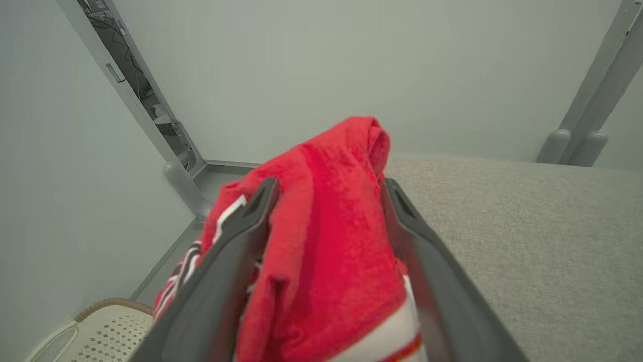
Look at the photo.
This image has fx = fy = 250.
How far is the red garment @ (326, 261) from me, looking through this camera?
About 3.3 inches.

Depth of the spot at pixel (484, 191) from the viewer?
About 9.2 inches.

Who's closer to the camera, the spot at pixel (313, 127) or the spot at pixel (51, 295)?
The spot at pixel (51, 295).

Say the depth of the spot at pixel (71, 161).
About 14.6 inches.

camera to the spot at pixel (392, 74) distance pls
About 19.2 inches.

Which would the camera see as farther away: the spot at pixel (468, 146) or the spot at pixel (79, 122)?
The spot at pixel (468, 146).

